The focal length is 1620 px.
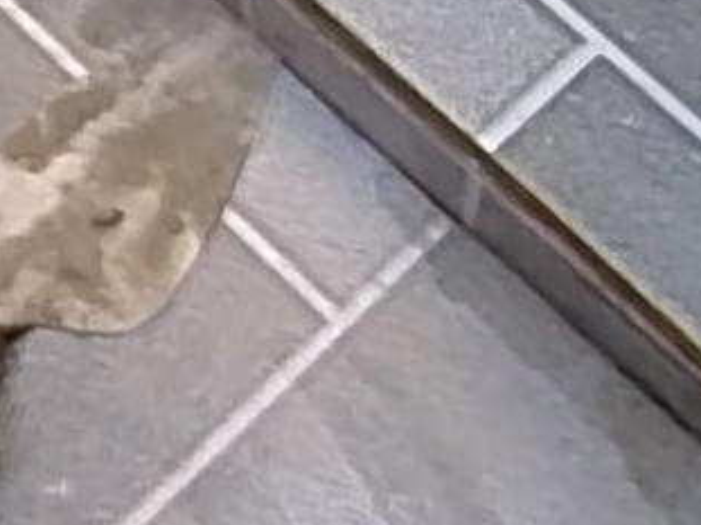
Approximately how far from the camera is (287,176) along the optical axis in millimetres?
532

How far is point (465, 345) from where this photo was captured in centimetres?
51.9

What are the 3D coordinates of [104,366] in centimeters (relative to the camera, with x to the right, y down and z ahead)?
(-7.8, 3.3, 51.3)

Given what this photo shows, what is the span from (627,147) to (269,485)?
0.150 meters

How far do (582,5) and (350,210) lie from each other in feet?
0.332

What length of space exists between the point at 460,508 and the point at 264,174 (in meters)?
0.126

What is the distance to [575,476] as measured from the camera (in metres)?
0.505

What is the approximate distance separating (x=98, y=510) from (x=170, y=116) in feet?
0.432

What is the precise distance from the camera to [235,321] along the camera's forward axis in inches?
20.31

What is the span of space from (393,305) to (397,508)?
0.065 metres

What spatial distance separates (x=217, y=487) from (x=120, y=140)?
0.119 metres

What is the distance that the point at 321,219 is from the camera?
0.528 m

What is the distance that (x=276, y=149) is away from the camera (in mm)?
534

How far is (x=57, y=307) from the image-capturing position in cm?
51.3

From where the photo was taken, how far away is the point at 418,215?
53.0cm

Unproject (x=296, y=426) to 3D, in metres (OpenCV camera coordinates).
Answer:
(-0.017, 0.051, 0.506)

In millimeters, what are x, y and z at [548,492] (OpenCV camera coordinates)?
(61, 71, 503)

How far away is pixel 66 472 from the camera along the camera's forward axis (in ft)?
1.644
